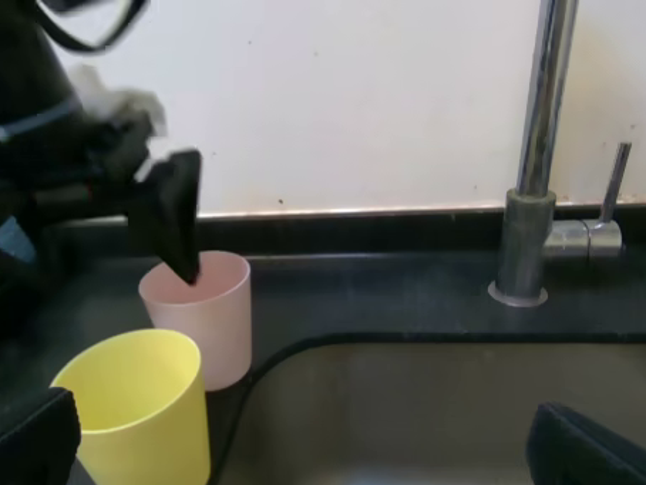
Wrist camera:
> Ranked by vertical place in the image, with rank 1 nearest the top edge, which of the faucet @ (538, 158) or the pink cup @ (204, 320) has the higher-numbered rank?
The pink cup.
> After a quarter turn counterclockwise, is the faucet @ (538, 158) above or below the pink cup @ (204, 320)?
Above.
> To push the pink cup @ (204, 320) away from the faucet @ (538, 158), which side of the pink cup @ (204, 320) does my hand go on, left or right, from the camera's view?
Right.
